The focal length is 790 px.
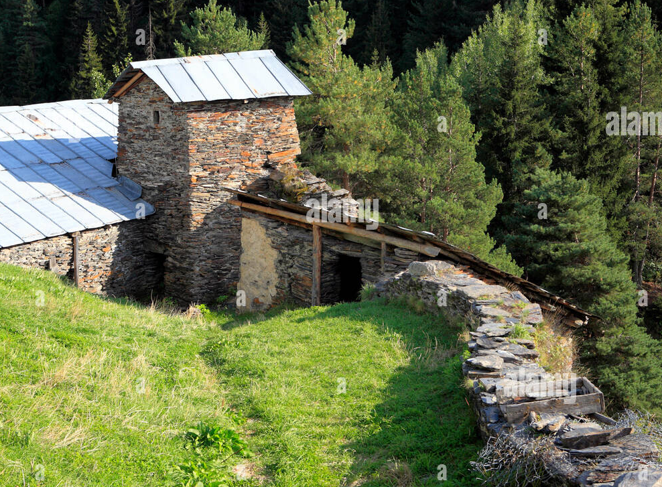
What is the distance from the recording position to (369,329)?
40.3 ft

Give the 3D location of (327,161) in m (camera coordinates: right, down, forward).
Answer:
(-0.10, -2.85, 27.55)

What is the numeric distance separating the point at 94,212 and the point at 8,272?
19.9 feet

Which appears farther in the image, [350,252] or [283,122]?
[283,122]

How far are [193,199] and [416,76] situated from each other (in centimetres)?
1051

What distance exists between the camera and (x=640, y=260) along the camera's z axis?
96.9ft

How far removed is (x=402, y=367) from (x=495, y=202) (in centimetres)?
1569

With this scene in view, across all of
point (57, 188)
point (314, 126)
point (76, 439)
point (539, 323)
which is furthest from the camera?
point (314, 126)

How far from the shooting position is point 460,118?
81.9 feet

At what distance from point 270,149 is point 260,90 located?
1.47 m

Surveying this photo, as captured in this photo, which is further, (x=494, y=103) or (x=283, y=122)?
(x=494, y=103)

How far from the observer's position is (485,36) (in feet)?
115

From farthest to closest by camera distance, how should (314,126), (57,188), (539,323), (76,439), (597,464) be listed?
(314,126) → (57,188) → (539,323) → (76,439) → (597,464)

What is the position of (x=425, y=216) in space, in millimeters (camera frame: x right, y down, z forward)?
(3102, -899, 25770)

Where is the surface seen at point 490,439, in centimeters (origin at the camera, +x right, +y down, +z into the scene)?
(158, 194, 779)

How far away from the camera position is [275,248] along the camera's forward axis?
1833 cm

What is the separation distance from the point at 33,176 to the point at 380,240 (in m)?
9.56

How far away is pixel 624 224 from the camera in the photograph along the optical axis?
28.4m

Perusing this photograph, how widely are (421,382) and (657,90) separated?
78.8ft

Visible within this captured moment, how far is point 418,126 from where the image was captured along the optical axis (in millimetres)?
25460

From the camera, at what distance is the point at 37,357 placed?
9.55 metres

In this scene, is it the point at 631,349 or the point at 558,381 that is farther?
the point at 631,349

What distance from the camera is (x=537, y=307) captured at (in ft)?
39.8
